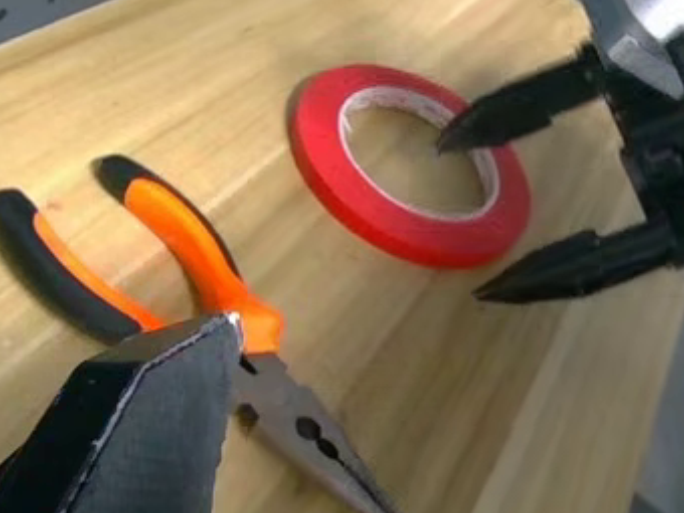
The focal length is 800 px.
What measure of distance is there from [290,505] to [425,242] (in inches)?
4.93

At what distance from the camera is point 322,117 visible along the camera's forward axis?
34.6 cm

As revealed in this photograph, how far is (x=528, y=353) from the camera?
12.55 inches

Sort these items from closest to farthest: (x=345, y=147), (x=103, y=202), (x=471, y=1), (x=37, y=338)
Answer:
(x=37, y=338) → (x=103, y=202) → (x=345, y=147) → (x=471, y=1)

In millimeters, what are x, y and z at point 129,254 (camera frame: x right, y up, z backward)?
(-70, 1, -274)

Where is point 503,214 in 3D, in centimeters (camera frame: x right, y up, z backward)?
(7.4, 1.9, -35.4)

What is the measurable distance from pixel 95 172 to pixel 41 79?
0.05 metres

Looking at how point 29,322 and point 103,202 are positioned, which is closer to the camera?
point 29,322

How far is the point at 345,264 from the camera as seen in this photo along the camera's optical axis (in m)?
0.31

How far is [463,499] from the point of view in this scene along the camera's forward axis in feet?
0.87

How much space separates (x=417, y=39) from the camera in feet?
1.43

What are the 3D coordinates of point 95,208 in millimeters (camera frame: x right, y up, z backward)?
(-83, 16, -280)

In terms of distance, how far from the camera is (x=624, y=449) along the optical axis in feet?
1.00

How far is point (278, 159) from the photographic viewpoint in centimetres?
33.1

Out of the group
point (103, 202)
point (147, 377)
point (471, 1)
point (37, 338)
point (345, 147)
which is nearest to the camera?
point (147, 377)

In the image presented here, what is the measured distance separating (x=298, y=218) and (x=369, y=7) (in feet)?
0.57

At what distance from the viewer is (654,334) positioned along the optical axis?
0.36 meters

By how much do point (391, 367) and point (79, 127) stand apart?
14.3 centimetres

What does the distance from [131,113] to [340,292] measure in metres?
0.11

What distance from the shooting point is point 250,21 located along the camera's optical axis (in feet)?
1.25

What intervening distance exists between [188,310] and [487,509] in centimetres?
12.2

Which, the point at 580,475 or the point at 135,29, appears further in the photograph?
the point at 135,29

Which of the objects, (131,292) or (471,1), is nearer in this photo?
(131,292)
